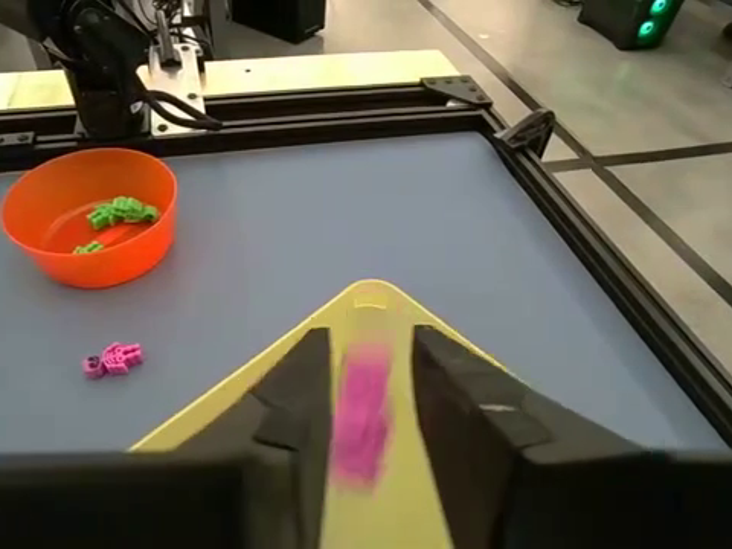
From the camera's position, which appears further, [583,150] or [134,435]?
[583,150]

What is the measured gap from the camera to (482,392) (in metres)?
0.076

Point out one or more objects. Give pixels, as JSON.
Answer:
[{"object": "blurred pink trinket", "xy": [365, 407]}]

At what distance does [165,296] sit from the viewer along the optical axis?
337 millimetres

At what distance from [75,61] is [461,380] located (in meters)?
0.410

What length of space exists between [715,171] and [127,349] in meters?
2.423

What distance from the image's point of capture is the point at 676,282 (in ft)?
5.315

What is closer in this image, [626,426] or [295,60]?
[626,426]

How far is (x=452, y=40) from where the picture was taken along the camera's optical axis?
2.758 m

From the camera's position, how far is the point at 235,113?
484mm

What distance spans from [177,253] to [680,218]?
1.963 metres

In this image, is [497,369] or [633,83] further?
[633,83]

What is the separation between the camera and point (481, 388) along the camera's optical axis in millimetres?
78

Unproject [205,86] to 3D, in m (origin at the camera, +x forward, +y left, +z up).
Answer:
(0.526, 0.175, 0.204)

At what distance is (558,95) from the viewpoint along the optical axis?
2.449 m

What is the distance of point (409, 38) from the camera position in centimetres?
272.1

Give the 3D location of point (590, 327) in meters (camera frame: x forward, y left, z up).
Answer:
(0.364, -0.157, -0.037)

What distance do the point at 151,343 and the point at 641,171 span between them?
2.169 metres
